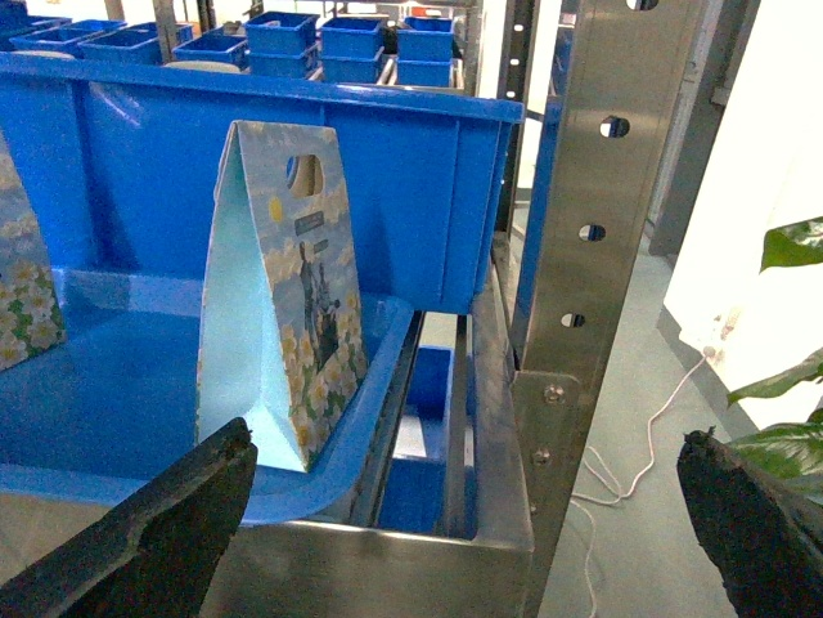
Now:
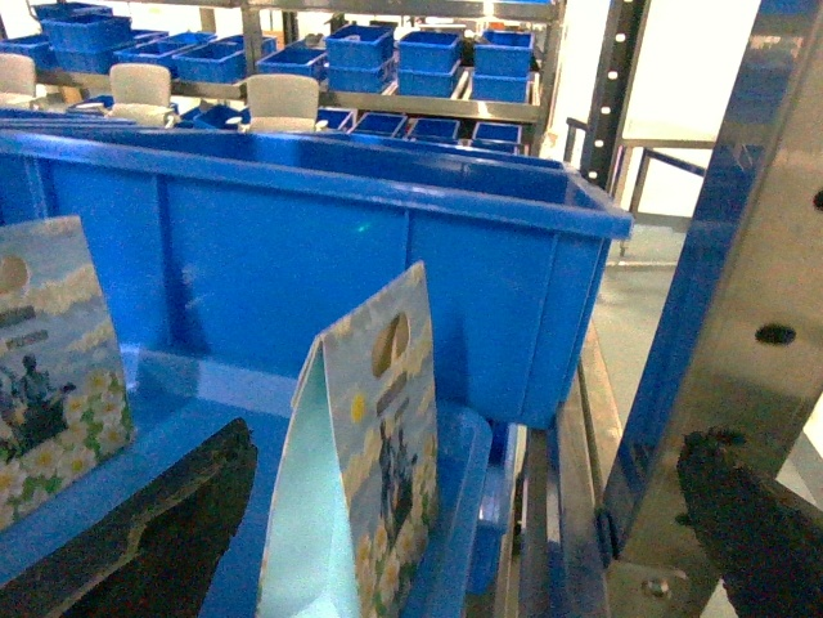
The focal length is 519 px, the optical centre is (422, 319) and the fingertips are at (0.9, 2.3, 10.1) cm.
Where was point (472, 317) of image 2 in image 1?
[390, 206]
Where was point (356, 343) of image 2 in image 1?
[270, 149]
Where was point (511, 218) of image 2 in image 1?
[419, 107]
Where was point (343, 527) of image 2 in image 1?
[268, 308]
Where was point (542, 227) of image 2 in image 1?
[446, 113]
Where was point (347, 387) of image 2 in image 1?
[265, 185]
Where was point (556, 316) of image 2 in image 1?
[465, 201]
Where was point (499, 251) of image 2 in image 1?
[410, 141]
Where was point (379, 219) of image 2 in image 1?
[298, 119]
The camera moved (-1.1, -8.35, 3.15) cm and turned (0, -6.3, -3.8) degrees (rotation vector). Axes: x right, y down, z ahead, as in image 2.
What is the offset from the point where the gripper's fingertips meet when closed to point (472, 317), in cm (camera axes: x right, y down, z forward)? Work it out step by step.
Match in image 1: (390, 206)
Lens distortion: small
Without the rotation = (390, 206) rotated by (0, 6.3, 3.8) degrees = (455, 206)
Parallax in y = 206 - 317 = -111 px
Pixels from centre = 206 - 319 = -113 px
Depth = (focal length * move down - pixels from centre * move ahead) / parallax = (519 * (-8.35) - (-113) * 3.15) / (-111) = (-4333.65 - (-355.95)) / (-111) = -3977.7 / (-111) = 35.8 cm
Right of the camera = (x - centre x) * depth / focal length = (472 - 422) * 35.8 / 519 = 3.4 cm
Down from the camera = (y - centre y) * depth / focal length = (317 - 319) * 35.8 / 519 = -0.1 cm
Offset = (right, down, depth) - fingertips = (3.4, -0.1, 35.8) - (0.9, 2.3, 10.1) = (2.5, -2.4, 25.7) cm
Would the fingertips close on that exact spot? no
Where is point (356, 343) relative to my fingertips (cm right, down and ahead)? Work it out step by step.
Match in image 1: (270, 149)
Lens distortion: small
Without the rotation = (270, 149) rotated by (0, 6.3, 3.8) degrees = (341, 146)
Parallax in y = 146 - 343 = -197 px
Pixels from centre = 146 - 319 = -173 px
Depth = (focal length * move down - pixels from centre * move ahead) / parallax = (519 * (-8.35) - (-173) * 3.15) / (-197) = (-4333.65 - (-544.95)) / (-197) = -3788.7 / (-197) = 19.2 cm
Right of the camera = (x - centre x) * depth / focal length = (356 - 422) * 19.2 / 519 = -2.4 cm
Down from the camera = (y - centre y) * depth / focal length = (343 - 319) * 19.2 / 519 = 0.9 cm
Offset = (right, down, depth) - fingertips = (-2.4, 0.9, 19.2) - (0.9, 2.3, 10.1) = (-3.3, -1.4, 9.1) cm
Would the fingertips close on that exact spot? no
